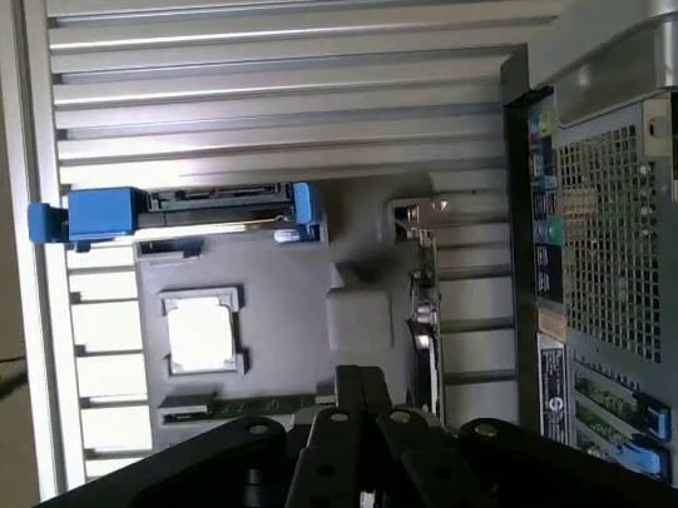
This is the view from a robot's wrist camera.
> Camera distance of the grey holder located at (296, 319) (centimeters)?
Around 35.4 centimeters.
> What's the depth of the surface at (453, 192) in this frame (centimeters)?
The surface at (453, 192) sits about 36.1 centimeters away.
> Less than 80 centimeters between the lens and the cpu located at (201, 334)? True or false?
True
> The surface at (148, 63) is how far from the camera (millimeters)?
Roughly 345 millimeters.
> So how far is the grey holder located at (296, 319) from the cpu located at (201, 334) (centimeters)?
Roughly 6.7 centimeters in a straight line.
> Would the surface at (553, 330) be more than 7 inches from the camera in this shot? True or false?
True
